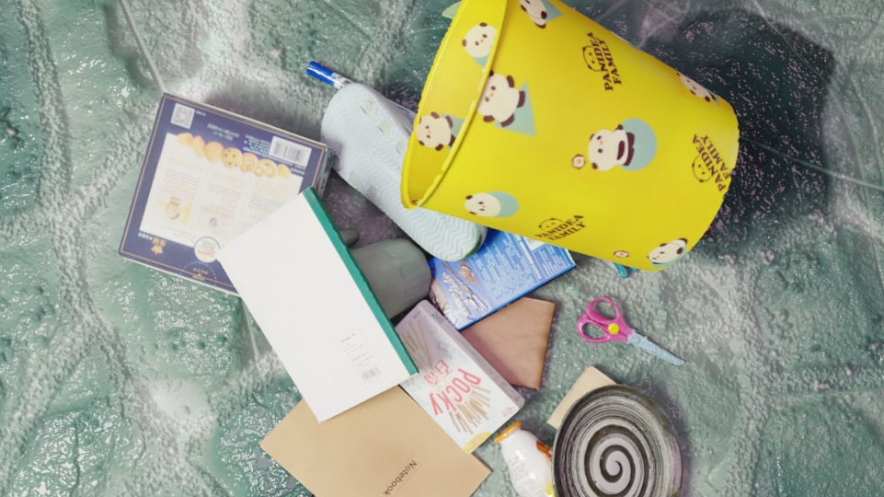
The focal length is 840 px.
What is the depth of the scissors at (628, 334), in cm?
96.6
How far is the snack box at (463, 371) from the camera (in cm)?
91.6
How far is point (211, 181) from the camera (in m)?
0.879
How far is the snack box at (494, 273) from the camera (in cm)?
92.0
